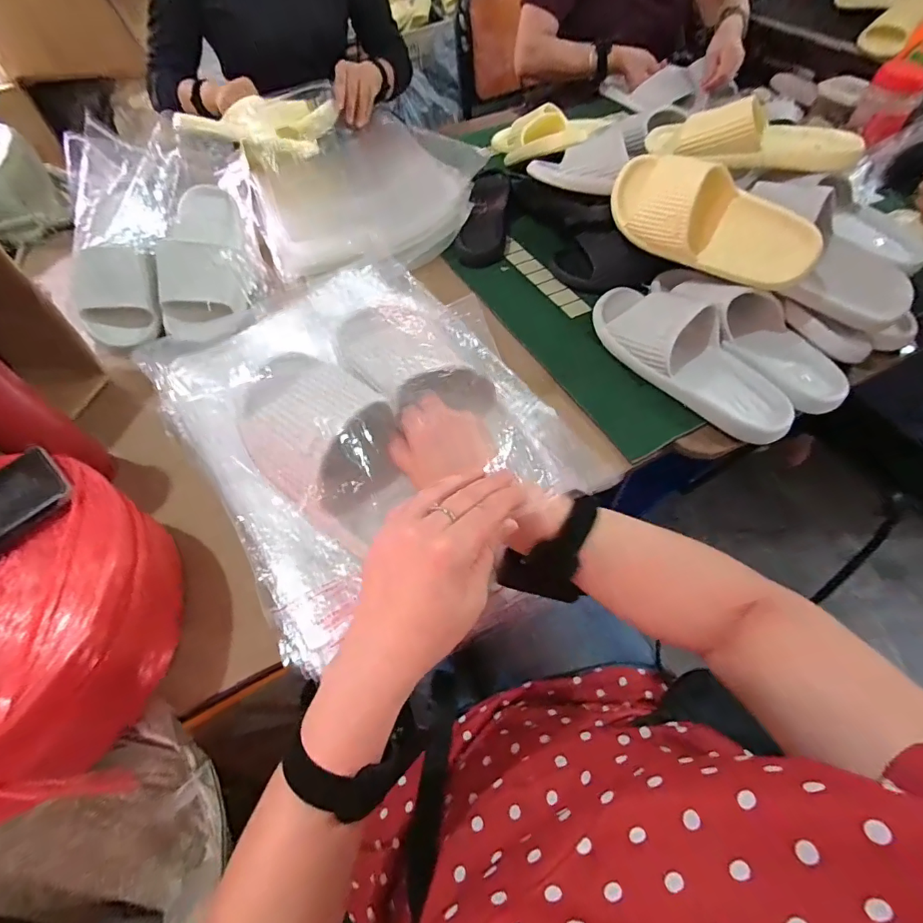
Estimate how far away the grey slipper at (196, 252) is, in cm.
72.4
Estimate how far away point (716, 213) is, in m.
0.58
